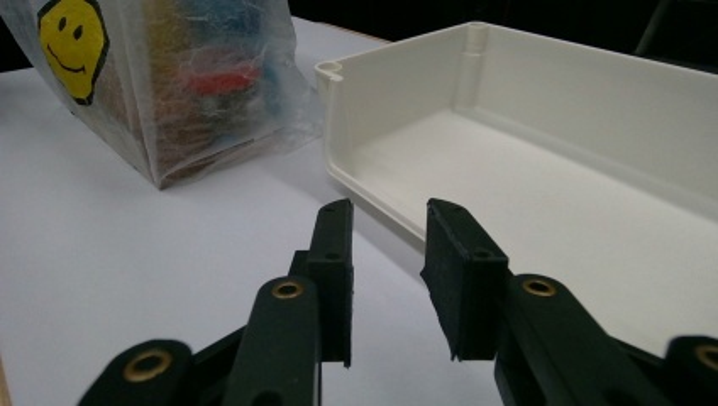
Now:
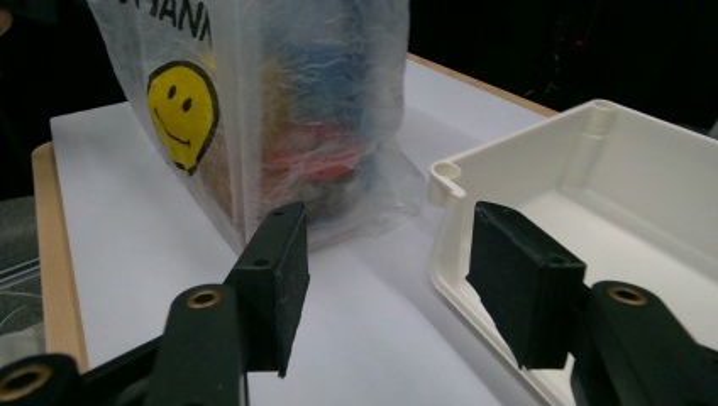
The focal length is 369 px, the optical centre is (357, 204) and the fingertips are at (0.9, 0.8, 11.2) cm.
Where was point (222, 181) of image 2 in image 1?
[118, 96]
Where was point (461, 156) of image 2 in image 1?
[344, 58]
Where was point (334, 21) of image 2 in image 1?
out of view
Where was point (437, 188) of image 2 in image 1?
[322, 81]
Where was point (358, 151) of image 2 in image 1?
[250, 61]
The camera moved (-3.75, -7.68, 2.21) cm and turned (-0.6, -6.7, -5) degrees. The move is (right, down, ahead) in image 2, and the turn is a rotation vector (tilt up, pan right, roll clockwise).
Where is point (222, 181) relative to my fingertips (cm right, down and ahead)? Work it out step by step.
Match in image 1: (118, 96)
Lens distortion: small
With the camera's turn undone = (118, 96) rotated by (0.6, 6.7, 5) degrees = (184, 81)
Parallax in y = 81 - 181 = -100 px
Pixels from centre = 81 - 204 = -123 px
Depth = (focal length * move down - pixels from centre * move ahead) / parallax = (369 * (-7.68) - (-123) * 2.21) / (-100) = (-2833.92 - (-271.83)) / (-100) = -2562.09 / (-100) = 25.6 cm
Right of the camera = (x - centre x) * depth / focal length = (222 - 357) * 25.6 / 369 = -9.4 cm
Down from the camera = (y - centre y) * depth / focal length = (181 - 204) * 25.6 / 369 = -1.6 cm
Offset = (right, down, depth) - fingertips = (-9.4, -1.6, 25.6) - (0.9, 0.8, 11.2) = (-10.3, -2.4, 14.4) cm
Between the fingers? no
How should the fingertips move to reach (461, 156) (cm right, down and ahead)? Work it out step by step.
Match in image 1: (344, 58)
Lens distortion: small
With the camera's turn undone = (344, 58) rotated by (0.6, 6.7, 5) degrees = (400, 54)
Parallax in y = 54 - 156 = -102 px
Pixels from centre = 54 - 204 = -150 px
Depth = (focal length * move down - pixels from centre * move ahead) / parallax = (369 * (-7.68) - (-150) * 2.21) / (-102) = (-2833.92 - (-331.5)) / (-102) = -2502.42 / (-102) = 24.5 cm
Right of the camera = (x - centre x) * depth / focal length = (461 - 357) * 24.5 / 369 = 6.9 cm
Down from the camera = (y - centre y) * depth / focal length = (156 - 204) * 24.5 / 369 = -3.2 cm
Offset = (right, down, depth) - fingertips = (6.9, -3.2, 24.5) - (0.9, 0.8, 11.2) = (6.0, -4.0, 13.3) cm
Between the fingers? no
